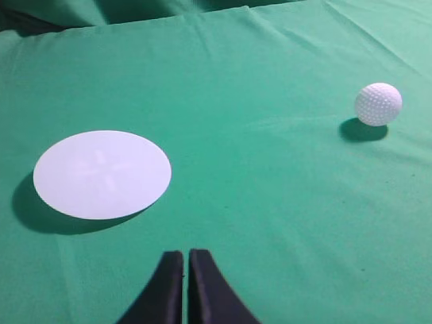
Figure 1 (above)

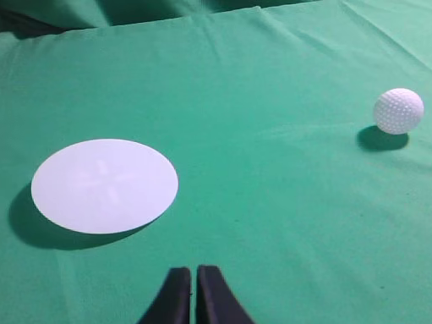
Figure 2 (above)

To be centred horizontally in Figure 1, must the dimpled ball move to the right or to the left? left
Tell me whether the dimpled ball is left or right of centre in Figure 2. right
